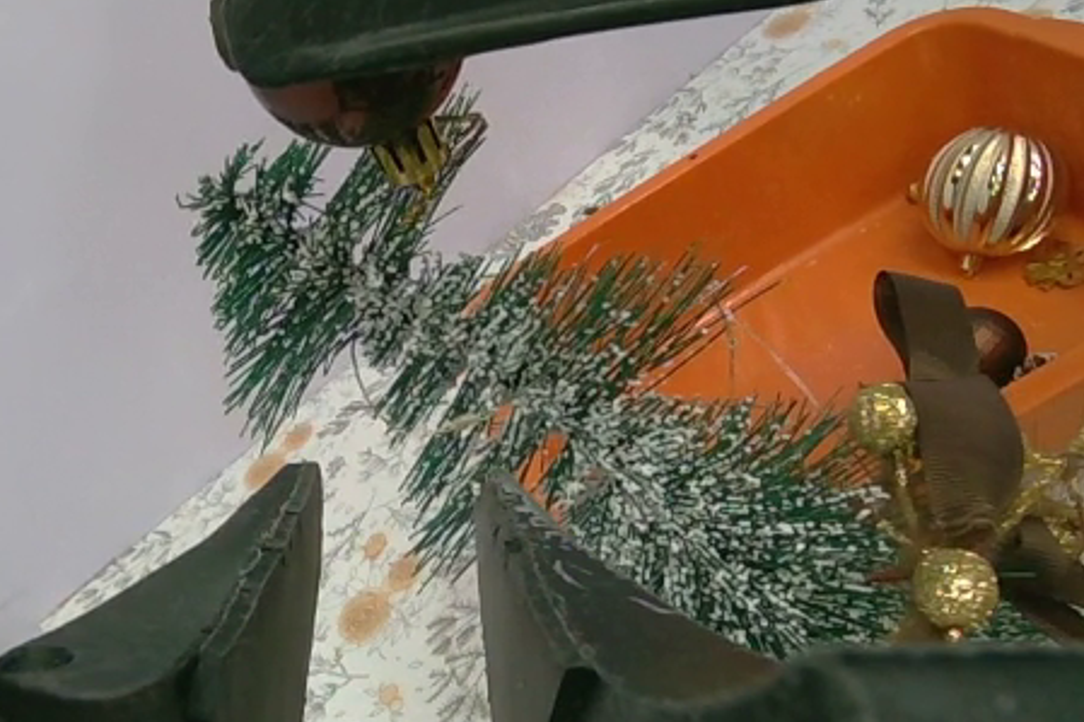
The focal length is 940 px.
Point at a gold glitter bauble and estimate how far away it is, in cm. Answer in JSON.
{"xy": [952, 580], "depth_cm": 15.8}
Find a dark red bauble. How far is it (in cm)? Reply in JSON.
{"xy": [346, 114], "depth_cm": 14.4}
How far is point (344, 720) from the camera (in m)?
0.59
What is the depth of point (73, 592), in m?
0.81
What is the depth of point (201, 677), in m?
0.08
